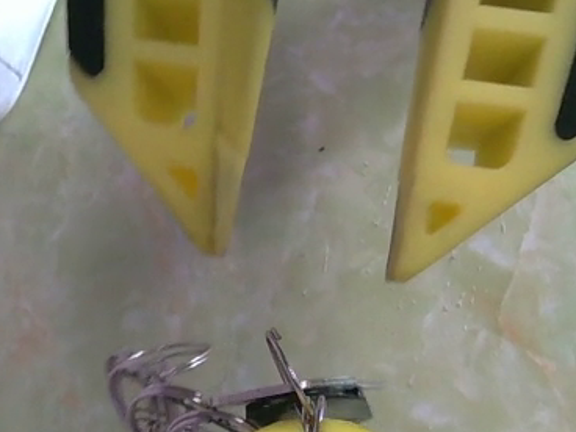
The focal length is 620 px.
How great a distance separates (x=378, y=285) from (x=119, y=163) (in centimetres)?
19.5

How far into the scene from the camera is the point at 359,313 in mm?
319

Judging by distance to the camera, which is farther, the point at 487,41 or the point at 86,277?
the point at 86,277

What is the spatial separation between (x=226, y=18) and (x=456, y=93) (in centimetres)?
3.9

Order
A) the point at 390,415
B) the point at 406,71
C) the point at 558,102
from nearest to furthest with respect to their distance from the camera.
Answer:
the point at 558,102 → the point at 390,415 → the point at 406,71

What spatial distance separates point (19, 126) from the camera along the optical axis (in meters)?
0.456

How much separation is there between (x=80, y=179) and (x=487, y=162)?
355 mm

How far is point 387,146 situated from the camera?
0.355m

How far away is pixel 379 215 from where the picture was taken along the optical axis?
0.338 metres

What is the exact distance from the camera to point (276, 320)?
33.1 centimetres

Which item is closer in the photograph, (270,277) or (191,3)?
(191,3)

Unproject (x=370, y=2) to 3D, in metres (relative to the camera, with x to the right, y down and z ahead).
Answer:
(0.054, -0.140, 0.403)

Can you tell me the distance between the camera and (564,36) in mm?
92

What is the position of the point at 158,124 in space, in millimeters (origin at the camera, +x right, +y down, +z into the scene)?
(-22, -15, 104)

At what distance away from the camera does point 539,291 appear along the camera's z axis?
0.969 feet

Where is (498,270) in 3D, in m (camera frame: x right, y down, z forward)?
(0.106, 0.027, 0.306)

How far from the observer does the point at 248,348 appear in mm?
329

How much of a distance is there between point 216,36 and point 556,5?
0.052m

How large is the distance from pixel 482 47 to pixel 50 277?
34.9 cm

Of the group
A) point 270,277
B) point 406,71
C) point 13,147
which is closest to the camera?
point 270,277

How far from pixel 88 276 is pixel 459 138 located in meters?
0.317

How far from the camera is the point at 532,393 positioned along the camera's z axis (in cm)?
27.8

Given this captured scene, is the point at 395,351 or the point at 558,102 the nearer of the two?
the point at 558,102
